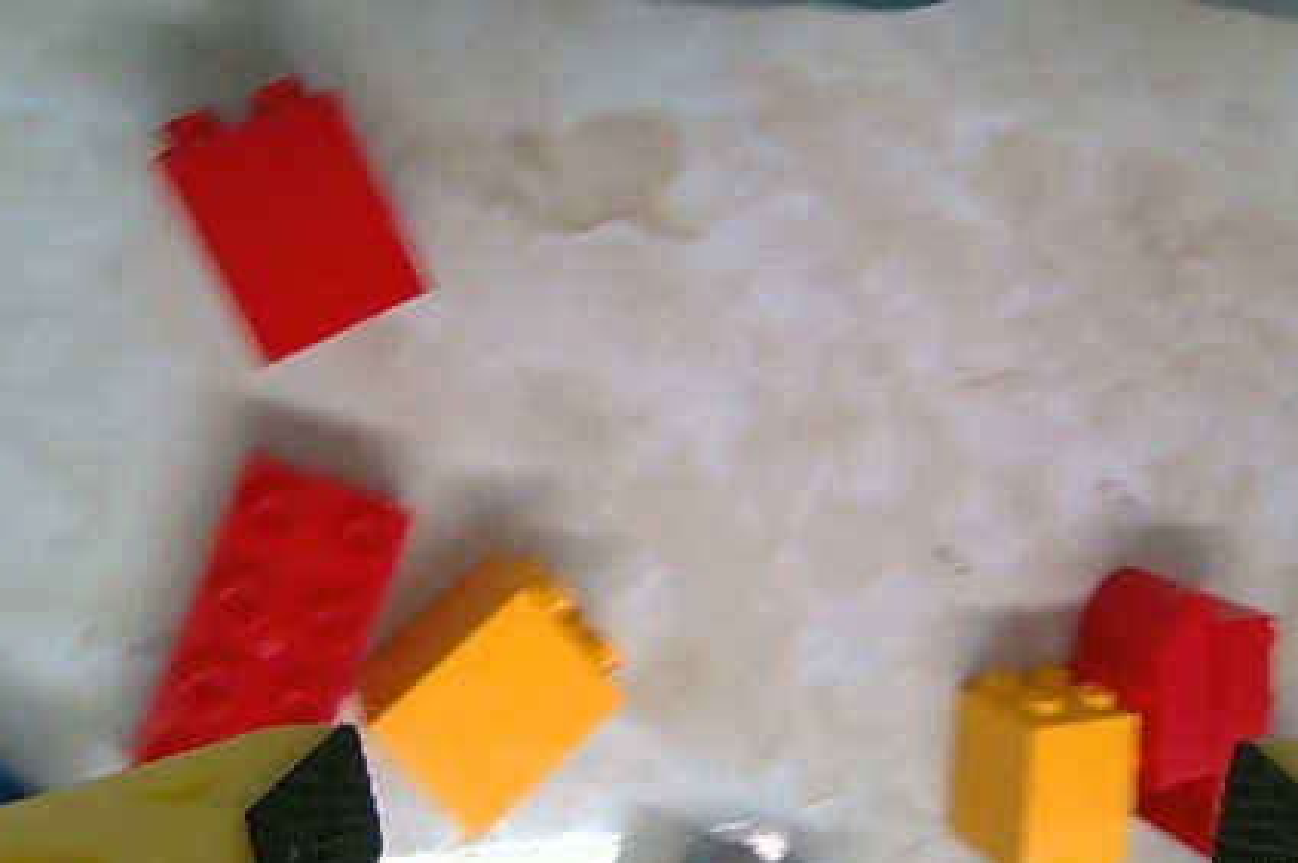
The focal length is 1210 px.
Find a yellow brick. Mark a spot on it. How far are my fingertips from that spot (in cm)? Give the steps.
Where the fingertips would meet: at (798, 792), depth: about 9.4 cm
Yellow brick: at (1039, 769), depth: about 27.9 cm
Ahead = object depth - fingertip depth = 27.9 - 9.4 = 18.5 cm
Right of the fingertips: about 5.8 cm
Down from the fingertips: about 6.3 cm
Total distance = sqrt(ahead^2 + right^2 + down^2) = sqrt(18.5^2 + 5.8^2 + 6.3^2) = 20.4 cm
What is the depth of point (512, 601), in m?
0.223
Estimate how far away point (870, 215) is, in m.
0.286
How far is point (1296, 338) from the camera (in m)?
0.349
